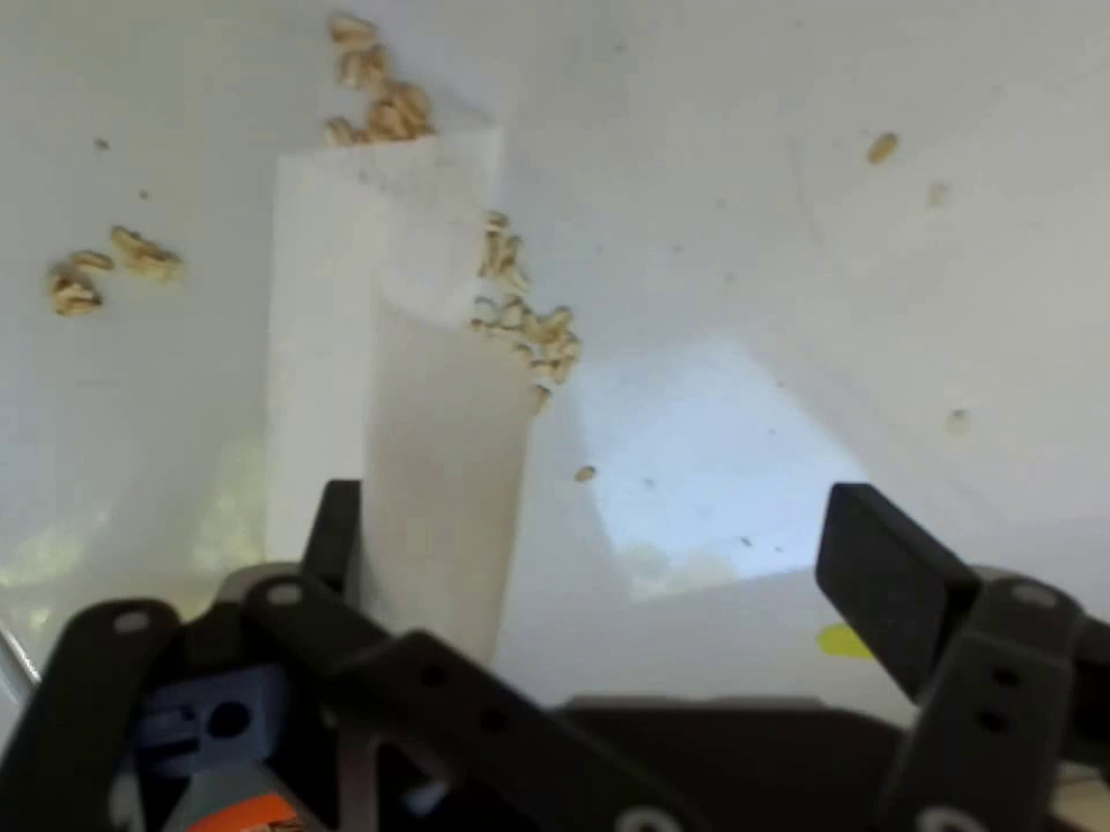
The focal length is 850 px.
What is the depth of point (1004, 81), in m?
0.204
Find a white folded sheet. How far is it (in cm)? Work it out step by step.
Position in the image: (444, 438)
Edges: (267, 390), (540, 398)
Size in pixels = √((540 - 267)² + (398 - 390)²) = 273 px
Real size ≈ 7.6 cm
Depth = focal length × real size / size in pixels = 850 × 7.6 / 273 = 23.7 cm
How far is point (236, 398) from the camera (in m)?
0.235
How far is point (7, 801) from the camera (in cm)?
7.9
